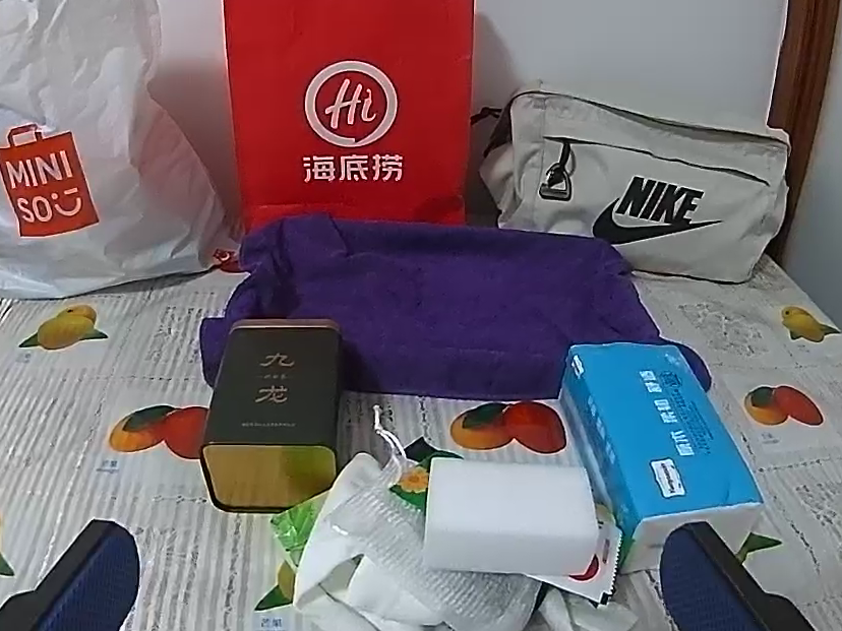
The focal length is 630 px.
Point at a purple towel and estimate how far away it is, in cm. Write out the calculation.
Position in the image: (437, 309)
Opposite edges: (233, 296), (653, 322)
Apparent size = √((653 - 233)² + (322 - 296)²) = 421 px
Actual size ≈ 35.0 cm
Distance = focal length · actual size / apparent size = 630 · 35.0 / 421 = 52.4 cm
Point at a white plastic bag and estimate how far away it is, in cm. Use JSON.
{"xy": [86, 185], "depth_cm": 46.7}
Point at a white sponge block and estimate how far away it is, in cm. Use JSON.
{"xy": [493, 515], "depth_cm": 28.1}
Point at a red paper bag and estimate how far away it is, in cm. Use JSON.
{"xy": [352, 75], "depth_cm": 52.9}
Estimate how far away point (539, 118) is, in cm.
60.7
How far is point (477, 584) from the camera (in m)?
0.284
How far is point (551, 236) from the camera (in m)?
0.611
